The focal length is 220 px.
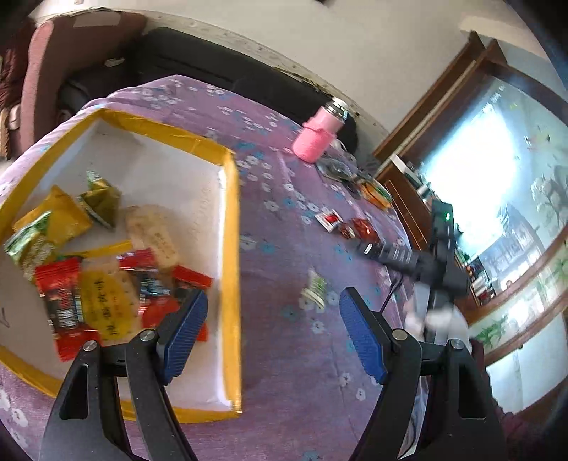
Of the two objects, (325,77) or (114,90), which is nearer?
(114,90)

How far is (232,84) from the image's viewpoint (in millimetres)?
1190

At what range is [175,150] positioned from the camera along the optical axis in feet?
0.904

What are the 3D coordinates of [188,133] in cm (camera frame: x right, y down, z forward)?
(-11.9, -13.9, 26.8)

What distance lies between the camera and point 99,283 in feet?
0.395

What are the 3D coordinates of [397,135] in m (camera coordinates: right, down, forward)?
(1.011, -0.790, 1.446)

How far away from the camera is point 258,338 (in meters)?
0.191

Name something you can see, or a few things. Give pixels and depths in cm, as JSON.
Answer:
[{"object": "yellow-rimmed box", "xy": [233, 227], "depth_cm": 21.1}, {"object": "pink bottle", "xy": [318, 137], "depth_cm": 48.6}, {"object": "small green-white packet", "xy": [314, 289], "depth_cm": 27.5}]

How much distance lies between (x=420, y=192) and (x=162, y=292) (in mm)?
1544

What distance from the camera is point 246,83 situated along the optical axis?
1.199 metres

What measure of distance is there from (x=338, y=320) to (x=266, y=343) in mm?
117

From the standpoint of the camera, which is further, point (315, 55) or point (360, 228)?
point (315, 55)

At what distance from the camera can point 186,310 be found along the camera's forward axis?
3.44 inches

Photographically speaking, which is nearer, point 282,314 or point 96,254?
point 96,254

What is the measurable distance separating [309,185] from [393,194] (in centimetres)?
113.6

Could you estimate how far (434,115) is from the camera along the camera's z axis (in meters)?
1.114

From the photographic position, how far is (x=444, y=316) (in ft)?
0.554

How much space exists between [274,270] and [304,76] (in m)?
1.687
